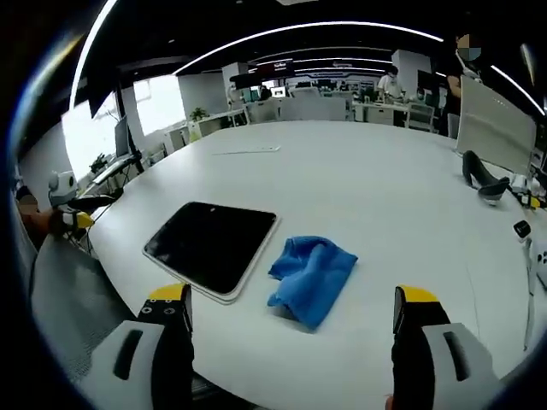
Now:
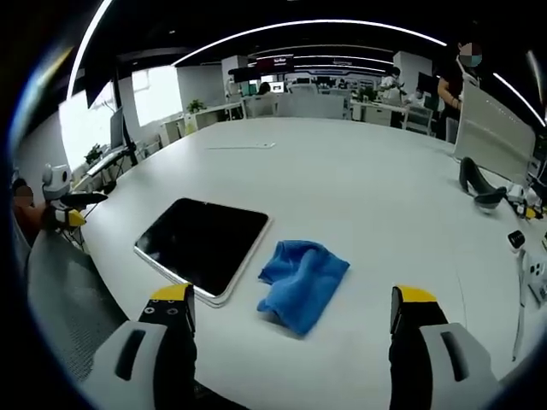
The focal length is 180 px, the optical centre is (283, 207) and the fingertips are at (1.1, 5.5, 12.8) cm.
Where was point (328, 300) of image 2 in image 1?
[338, 293]
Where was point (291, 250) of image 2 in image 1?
[300, 246]
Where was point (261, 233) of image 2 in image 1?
[269, 232]
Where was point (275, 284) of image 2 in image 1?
[285, 280]
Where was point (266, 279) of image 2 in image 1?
[275, 275]
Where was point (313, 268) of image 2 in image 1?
[322, 262]
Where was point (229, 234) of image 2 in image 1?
[238, 234]
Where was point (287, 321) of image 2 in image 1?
[298, 315]
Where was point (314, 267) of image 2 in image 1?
[323, 262]
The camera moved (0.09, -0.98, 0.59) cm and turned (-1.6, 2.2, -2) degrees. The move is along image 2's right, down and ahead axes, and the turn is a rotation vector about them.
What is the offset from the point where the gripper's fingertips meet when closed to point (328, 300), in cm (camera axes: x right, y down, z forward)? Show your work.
Match in image 1: (338, 293)
Lens distortion: too large to triangulate
Estimated depth ~ 17.0 cm
Right of the camera ~ 4.9 cm
Down from the camera ~ 10.0 cm
From the fingertips = (right, down, depth) - fingertips = (4.9, 10.0, 17.0) - (1.1, 5.5, 12.8) = (3.8, 4.5, 4.2) cm
Would closing now pinch that exact spot? no
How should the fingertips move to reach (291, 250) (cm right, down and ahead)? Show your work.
Match in image 1: (300, 246)
Lens distortion: small
Without the rotation = (300, 246) rotated by (1.6, -2.2, 2) degrees = (292, 241)
Parallax in y = 241 - 250 = -9 px, too small to triangulate
Estimated depth ~ 21.1 cm
Right of the camera ~ 1.1 cm
Down from the camera ~ 5.2 cm
From the fingertips = (right, down, depth) - fingertips = (1.1, 5.2, 21.1) - (1.1, 5.5, 12.8) = (0.0, -0.3, 8.3) cm
Would closing now pinch that exact spot? no
